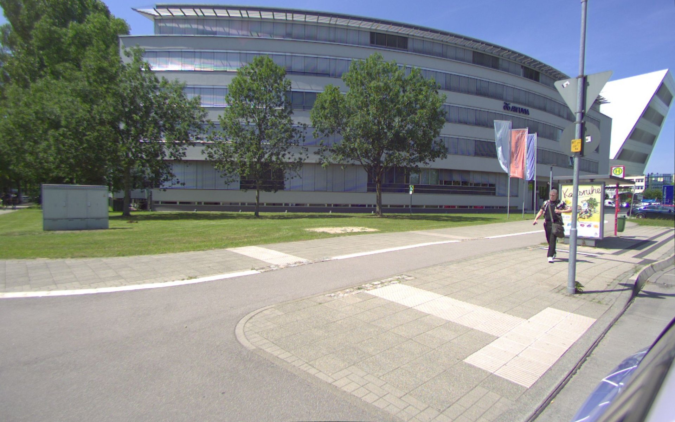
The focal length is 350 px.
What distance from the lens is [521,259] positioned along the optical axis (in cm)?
845

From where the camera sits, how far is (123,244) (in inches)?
369

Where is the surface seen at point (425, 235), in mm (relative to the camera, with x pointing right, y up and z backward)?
(3453, -1028, -13064)

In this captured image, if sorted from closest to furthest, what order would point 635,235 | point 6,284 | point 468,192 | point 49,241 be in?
point 6,284 < point 49,241 < point 635,235 < point 468,192

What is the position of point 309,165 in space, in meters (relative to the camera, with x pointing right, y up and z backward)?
(-2.26, 3.93, -34.24)

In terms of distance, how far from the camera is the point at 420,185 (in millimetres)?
37019

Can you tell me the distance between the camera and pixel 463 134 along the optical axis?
124 feet

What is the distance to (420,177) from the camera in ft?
121

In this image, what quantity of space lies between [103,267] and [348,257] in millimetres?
5073

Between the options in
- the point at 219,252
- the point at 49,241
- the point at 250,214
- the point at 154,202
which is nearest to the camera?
the point at 219,252

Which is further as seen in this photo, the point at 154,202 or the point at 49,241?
the point at 154,202

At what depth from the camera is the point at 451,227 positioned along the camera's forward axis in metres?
17.0

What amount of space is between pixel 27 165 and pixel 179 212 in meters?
14.2

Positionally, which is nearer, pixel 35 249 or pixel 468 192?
pixel 35 249

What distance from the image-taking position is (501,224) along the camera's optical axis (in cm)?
1965

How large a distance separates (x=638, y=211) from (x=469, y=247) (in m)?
34.0

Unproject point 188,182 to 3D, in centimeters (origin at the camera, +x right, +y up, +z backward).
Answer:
(-1385, 224, -3356)

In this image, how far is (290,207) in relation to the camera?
34042 mm

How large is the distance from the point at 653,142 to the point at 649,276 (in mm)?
88021

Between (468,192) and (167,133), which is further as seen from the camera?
(468,192)

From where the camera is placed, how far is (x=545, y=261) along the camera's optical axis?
828 centimetres

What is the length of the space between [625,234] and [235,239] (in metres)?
16.9

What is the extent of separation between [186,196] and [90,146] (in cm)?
1300
